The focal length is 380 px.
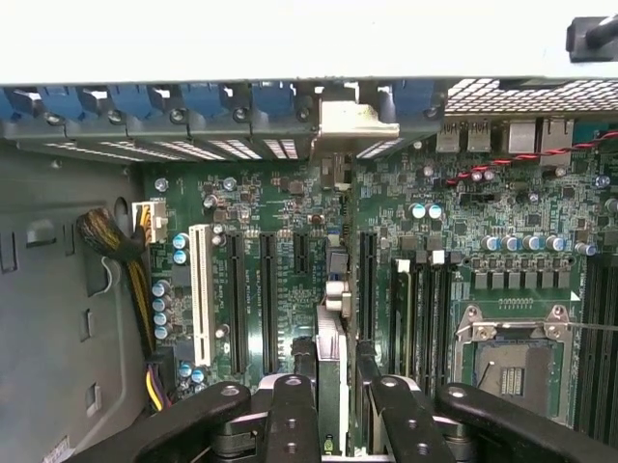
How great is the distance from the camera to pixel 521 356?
0.793ft

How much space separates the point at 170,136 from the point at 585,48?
0.115 m

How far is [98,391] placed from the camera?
188mm

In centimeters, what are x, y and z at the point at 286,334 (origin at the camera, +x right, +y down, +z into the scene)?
(-1.4, 6.2, 24.1)

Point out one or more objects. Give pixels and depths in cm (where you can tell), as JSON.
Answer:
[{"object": "gpu", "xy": [330, 334]}, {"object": "motherboard", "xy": [279, 207], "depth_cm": 23.3}]

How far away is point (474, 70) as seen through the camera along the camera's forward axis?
0.081 metres

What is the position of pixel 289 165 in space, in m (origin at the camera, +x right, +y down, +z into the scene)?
(-0.011, -0.043, 0.230)

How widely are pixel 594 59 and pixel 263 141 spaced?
0.325 ft

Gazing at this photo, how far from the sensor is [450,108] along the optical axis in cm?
18.0

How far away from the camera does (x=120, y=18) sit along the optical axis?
7.8 centimetres

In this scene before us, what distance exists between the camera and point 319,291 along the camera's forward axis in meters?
0.238

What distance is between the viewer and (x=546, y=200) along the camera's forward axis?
233 mm

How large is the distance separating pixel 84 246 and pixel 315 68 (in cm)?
15.3

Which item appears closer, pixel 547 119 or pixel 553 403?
pixel 547 119

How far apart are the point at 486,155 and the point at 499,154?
0.045ft

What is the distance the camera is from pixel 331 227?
0.234 metres

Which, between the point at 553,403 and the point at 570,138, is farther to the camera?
the point at 553,403

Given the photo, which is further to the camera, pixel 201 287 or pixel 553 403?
pixel 553 403
